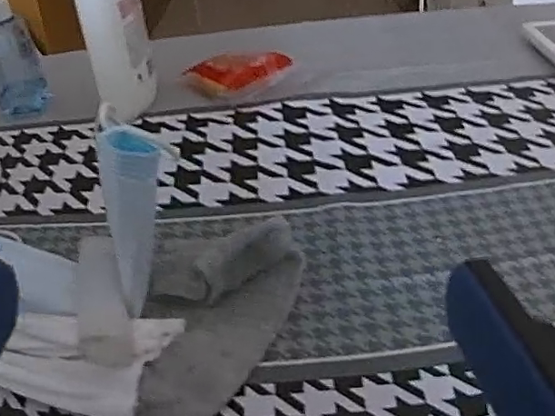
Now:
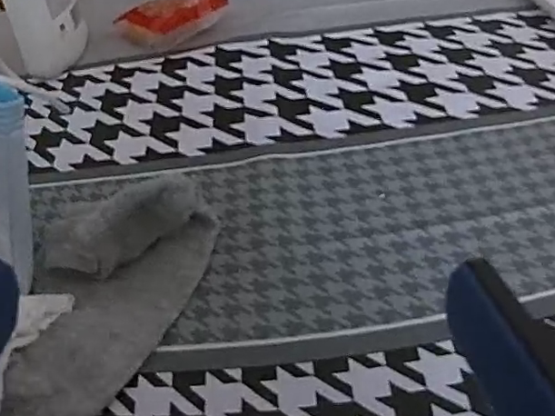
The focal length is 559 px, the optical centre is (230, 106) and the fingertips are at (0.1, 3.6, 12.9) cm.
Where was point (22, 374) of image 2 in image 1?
[152, 385]
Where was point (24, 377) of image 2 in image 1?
[154, 387]
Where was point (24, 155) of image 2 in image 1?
[152, 197]
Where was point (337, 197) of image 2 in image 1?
[401, 240]
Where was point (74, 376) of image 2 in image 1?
[194, 386]
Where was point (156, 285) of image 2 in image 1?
[255, 311]
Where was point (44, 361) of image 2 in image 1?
[167, 373]
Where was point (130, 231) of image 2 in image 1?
[238, 265]
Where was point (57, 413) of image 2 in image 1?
out of view
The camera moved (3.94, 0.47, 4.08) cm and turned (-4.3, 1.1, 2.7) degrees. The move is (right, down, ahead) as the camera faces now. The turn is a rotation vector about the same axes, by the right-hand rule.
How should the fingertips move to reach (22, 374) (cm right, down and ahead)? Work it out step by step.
In image 1: (152, 385)
Lens distortion: too large to triangulate
Depth ≈ 16.0 cm
Right of the camera ≈ -6.9 cm
Down from the camera ≈ 8.9 cm
Offset = (right, down, depth) - fingertips = (-6.9, 8.9, 16.0) - (0.1, 3.6, 12.9) = (-7.0, 5.3, 3.1) cm
Would closing now pinch that exact spot? no
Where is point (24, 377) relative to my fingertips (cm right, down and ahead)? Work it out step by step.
In image 1: (154, 387)
Lens distortion: too large to triangulate
Depth ≈ 15.9 cm
Right of the camera ≈ -6.8 cm
Down from the camera ≈ 8.9 cm
Offset = (right, down, depth) - fingertips = (-6.8, 8.9, 15.9) - (0.1, 3.6, 12.9) = (-6.9, 5.3, 3.0) cm
Would closing now pinch that exact spot? no
